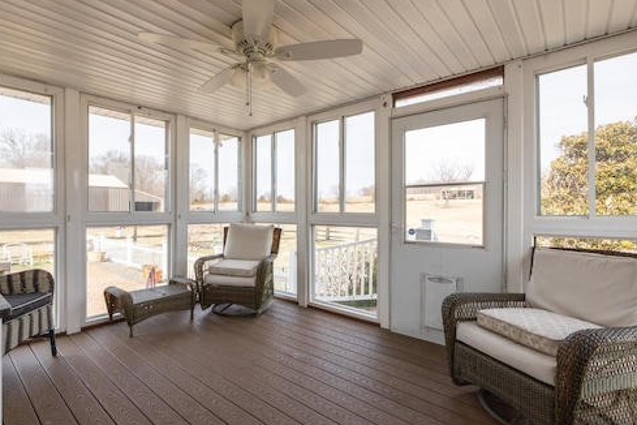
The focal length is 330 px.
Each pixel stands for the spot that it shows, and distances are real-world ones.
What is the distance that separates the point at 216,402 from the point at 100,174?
9.34 ft

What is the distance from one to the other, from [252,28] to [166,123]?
9.73 feet

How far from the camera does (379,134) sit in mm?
3802

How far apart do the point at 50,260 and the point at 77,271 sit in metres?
0.28

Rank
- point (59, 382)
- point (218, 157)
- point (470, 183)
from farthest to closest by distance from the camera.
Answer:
point (218, 157)
point (470, 183)
point (59, 382)

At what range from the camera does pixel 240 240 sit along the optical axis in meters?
4.45

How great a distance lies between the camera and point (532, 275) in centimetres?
259

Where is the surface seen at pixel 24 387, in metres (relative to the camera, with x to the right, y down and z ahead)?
(-2.10, 1.24, 2.24)

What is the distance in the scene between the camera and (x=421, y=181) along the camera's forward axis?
11.6 ft

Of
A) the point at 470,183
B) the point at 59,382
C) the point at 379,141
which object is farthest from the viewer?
the point at 379,141

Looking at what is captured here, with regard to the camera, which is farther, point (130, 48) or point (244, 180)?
point (244, 180)

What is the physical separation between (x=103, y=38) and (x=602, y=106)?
3.74 m

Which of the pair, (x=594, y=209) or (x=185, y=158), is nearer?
(x=594, y=209)

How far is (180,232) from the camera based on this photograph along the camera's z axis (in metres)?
4.29

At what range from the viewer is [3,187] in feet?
9.69

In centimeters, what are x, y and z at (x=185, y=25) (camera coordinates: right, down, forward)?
(-90, -126, 216)

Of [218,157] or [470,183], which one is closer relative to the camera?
[470,183]

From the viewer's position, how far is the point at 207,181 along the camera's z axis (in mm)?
4806

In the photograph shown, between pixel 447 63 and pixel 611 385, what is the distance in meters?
2.48

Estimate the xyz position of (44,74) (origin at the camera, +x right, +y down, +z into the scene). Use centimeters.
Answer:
(-256, -129, 291)

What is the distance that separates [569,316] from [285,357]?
2055 millimetres

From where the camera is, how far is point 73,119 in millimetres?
3292

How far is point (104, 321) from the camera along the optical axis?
3.61 metres
